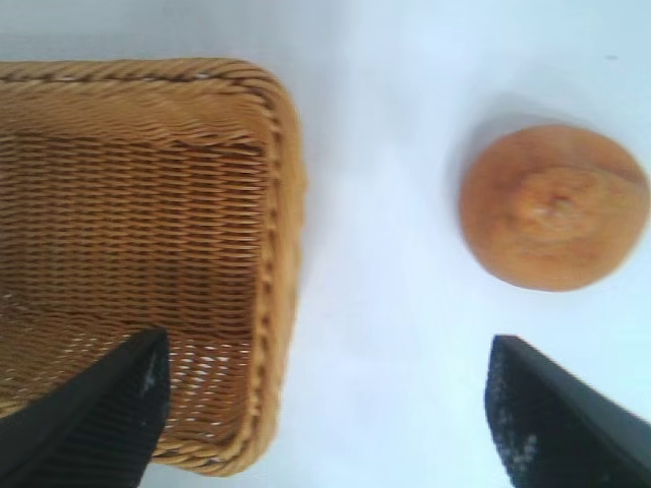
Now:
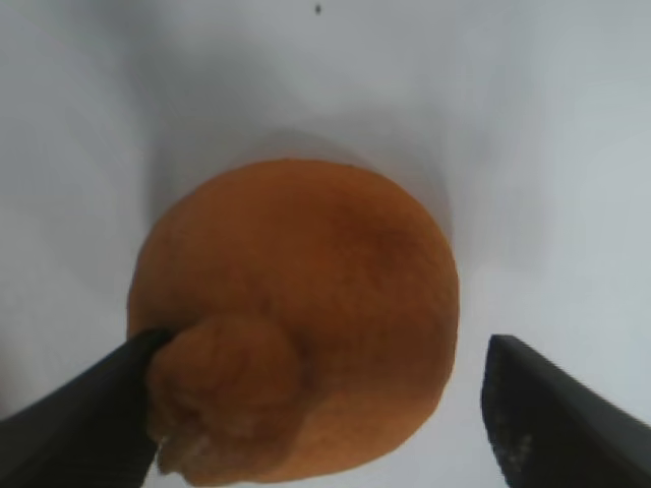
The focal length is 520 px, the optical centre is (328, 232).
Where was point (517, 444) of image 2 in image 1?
on the gripper
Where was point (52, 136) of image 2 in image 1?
[411, 94]
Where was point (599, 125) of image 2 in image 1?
out of view
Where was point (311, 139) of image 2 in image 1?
[558, 125]
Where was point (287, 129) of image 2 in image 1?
[546, 117]
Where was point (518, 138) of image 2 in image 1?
out of view
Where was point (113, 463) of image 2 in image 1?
on the gripper
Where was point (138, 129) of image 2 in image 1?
[462, 101]
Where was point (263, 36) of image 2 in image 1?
[549, 70]
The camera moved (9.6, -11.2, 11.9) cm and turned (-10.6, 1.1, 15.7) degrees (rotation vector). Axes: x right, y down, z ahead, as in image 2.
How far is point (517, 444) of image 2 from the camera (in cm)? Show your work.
In image 1: it moves with the camera, so can't triangulate
Depth by eye ≈ 10.6 cm
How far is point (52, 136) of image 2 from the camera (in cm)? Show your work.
In image 1: (411, 94)
Lens distortion: small
Without the rotation = (411, 94) rotated by (10.6, -1.1, -15.7) degrees = (350, -32)
Parallax in x = 350 − 52 = 298 px
Pixels from centre = 350 − 328 = 22 px
Depth = (focal length × move right − pixels from centre × move ahead) / parallax = (520 × 9.6 − 22 × 11.9) / 298 = (4992 − 261.8) / 298 = 4730.2 / 298 = 15.9 cm
